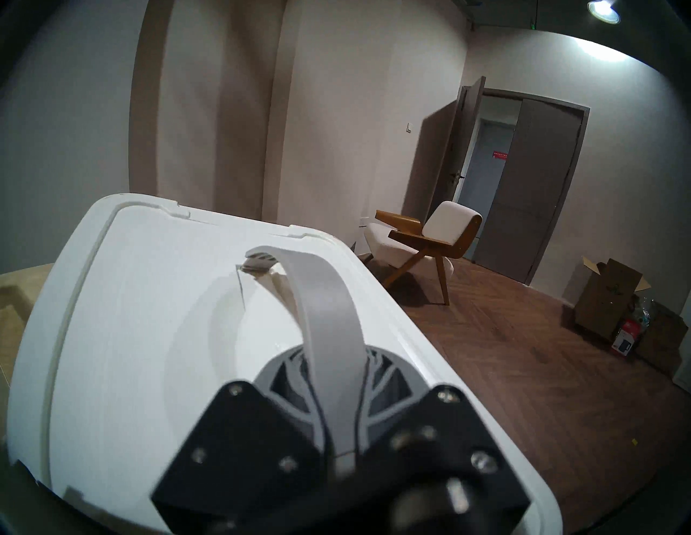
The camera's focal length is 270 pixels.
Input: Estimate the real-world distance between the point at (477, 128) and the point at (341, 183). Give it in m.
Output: The point at (477, 128) and the point at (341, 183) sit about 3.93 m from each other.
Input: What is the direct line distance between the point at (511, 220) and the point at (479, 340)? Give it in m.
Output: Measured in 3D, the distance from the point at (511, 220) to the point at (479, 340) is 1.91 m.
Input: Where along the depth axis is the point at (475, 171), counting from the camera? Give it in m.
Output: The depth of the point at (475, 171) is 4.61 m.
